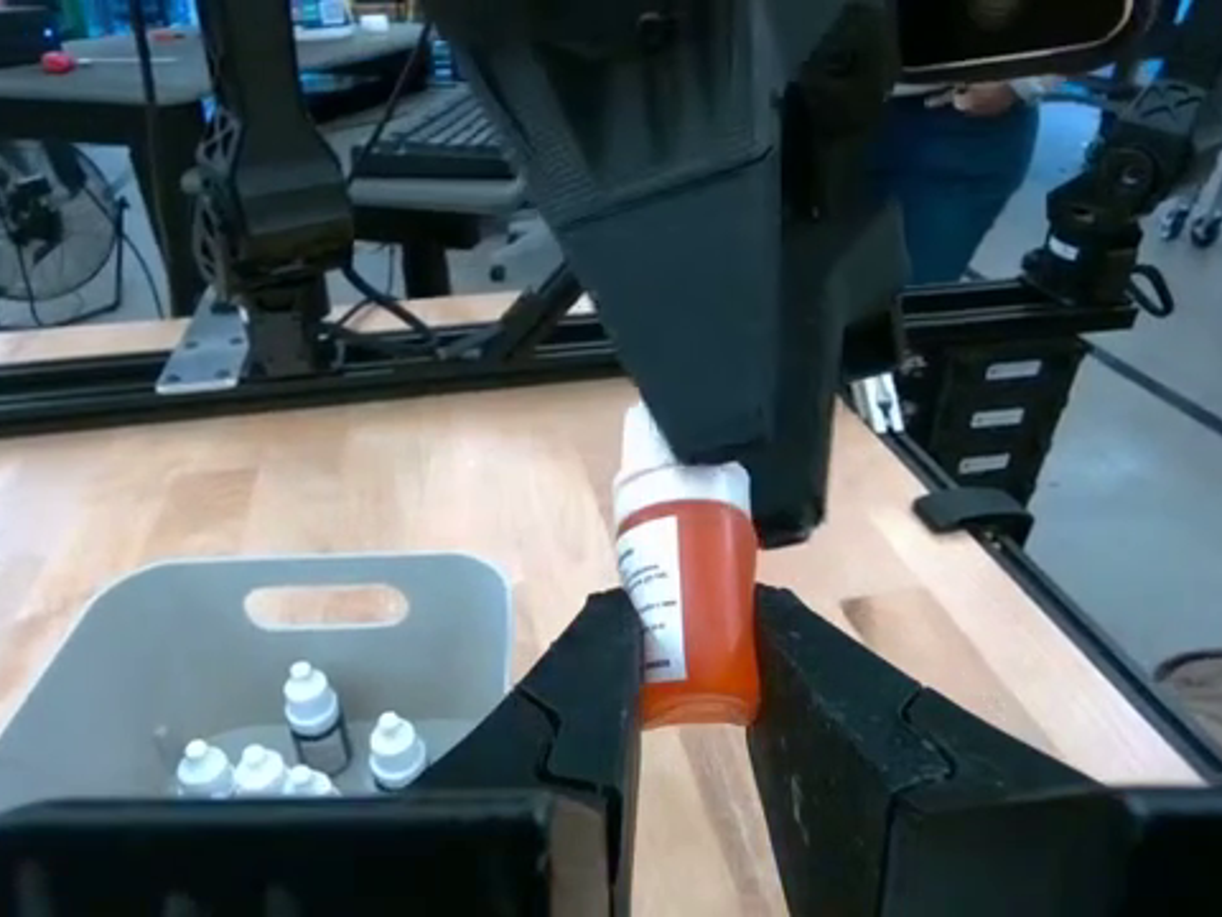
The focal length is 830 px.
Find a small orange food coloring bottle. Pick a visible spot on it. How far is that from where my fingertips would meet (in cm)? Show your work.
Where the fingertips would meet: pixel (681, 611), depth ≈ 11.0 cm
Small orange food coloring bottle: pixel (693, 612), depth ≈ 9.1 cm
Forward = object depth - fingertip depth = 9.1 - 11.0 = -1.9 cm
Right of the fingertips ≈ 0.0 cm
Down from the fingertips ≈ -0.3 cm
Straight-line distance = sqrt(forward^2 + right^2 + down^2) = sqrt((-1.9)^2 + 0.0^2 + (-0.3)^2) = 1.9 cm
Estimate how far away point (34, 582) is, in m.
0.397
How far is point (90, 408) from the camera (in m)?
0.519
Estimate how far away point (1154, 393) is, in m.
2.284
